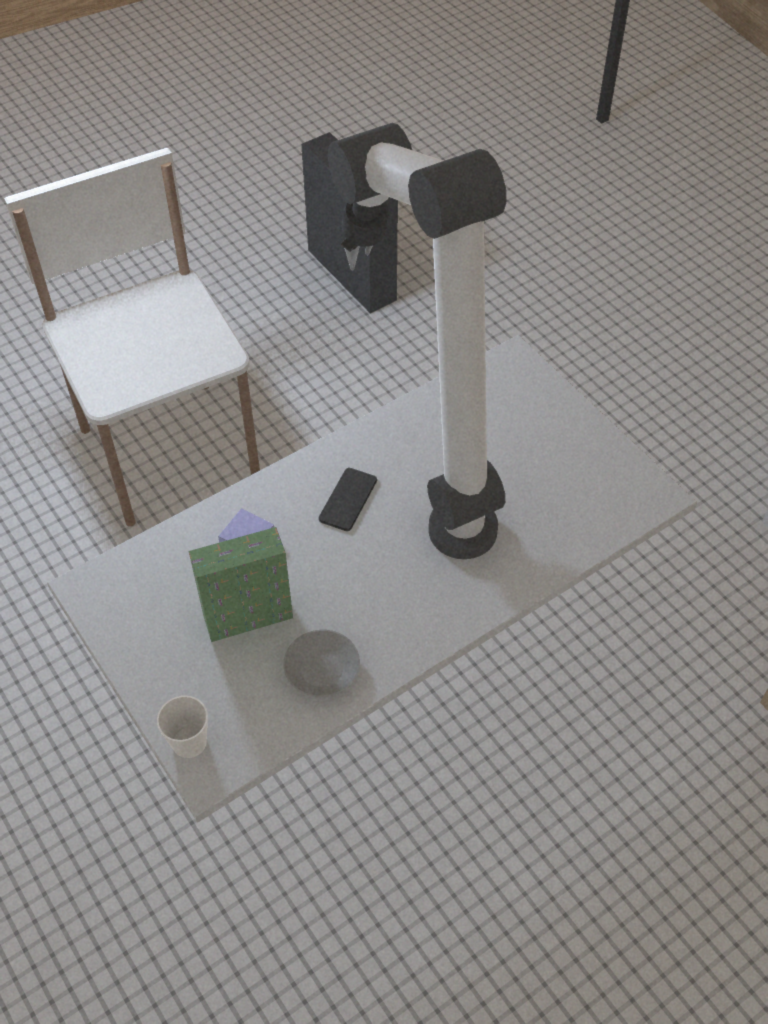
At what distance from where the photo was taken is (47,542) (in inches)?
130.39

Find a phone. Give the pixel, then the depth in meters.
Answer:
(347, 499), 2.468 meters

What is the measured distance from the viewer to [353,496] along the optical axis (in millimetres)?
2472

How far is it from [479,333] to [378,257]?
1.733 meters

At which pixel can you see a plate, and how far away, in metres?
(321, 663), 2.245 metres

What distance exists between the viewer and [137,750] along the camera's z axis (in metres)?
2.943

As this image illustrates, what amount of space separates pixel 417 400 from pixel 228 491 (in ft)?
1.539

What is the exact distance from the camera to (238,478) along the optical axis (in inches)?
135.62

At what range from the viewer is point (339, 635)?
7.410 feet

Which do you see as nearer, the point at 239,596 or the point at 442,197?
the point at 442,197

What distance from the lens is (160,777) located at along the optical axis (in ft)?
9.517

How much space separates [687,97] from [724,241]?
0.808 meters

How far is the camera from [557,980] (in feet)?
8.596

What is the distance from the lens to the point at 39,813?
2847mm

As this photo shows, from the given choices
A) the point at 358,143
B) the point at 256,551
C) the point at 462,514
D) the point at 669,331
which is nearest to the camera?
the point at 358,143

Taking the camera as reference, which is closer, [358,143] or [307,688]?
[358,143]

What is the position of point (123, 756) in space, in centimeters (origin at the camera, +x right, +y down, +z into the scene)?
(-63.6, 59.7, 293.3)

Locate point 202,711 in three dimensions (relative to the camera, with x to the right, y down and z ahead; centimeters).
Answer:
(-31.8, 35.0, 210.7)

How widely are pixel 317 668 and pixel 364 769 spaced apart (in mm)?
756
